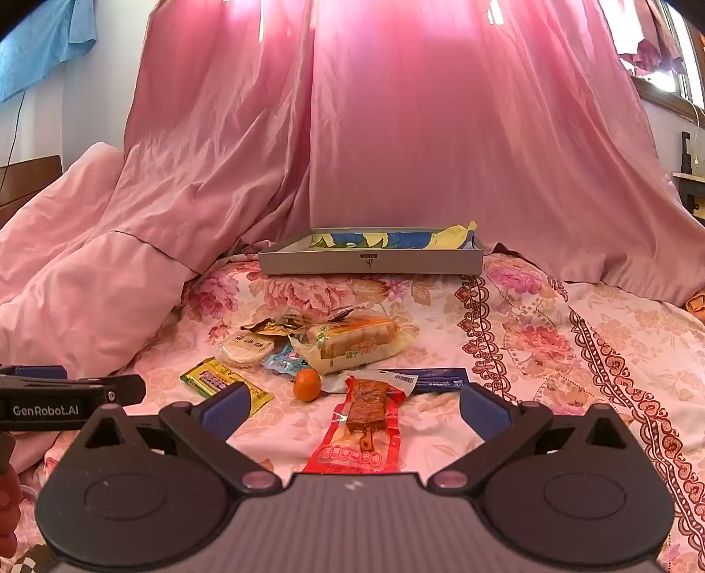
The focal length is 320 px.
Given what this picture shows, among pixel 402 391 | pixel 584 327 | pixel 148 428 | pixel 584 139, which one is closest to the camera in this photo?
pixel 148 428

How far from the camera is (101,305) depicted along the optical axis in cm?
35.2

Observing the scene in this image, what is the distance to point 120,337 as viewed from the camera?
1.209ft

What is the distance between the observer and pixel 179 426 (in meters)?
0.071

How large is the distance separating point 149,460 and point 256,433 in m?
0.276

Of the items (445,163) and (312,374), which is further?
(445,163)

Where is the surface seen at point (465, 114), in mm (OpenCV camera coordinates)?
(259, -452, 645)

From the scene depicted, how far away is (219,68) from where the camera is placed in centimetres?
66.2

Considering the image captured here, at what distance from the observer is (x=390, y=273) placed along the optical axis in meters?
0.491

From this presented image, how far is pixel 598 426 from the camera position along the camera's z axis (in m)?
0.070

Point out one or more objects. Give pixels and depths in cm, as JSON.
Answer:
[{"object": "dark blue sachet", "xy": [441, 380], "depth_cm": 35.4}, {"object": "bread pack", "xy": [353, 342], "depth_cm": 38.6}, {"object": "red snack packet", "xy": [361, 428], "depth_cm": 28.5}, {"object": "bed", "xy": [551, 335], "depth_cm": 41.5}, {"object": "shallow grey box", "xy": [370, 262], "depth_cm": 47.2}, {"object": "rice cracker", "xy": [247, 348], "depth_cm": 41.8}]

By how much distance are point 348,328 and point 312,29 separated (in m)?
0.697

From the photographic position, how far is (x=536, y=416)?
0.255 ft

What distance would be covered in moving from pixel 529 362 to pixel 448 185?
0.484 metres

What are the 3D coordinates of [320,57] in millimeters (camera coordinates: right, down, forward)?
(-81, -548, 562)

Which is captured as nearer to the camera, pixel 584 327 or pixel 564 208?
pixel 584 327

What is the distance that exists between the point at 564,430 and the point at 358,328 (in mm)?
321

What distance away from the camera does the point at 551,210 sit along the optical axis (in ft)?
2.099
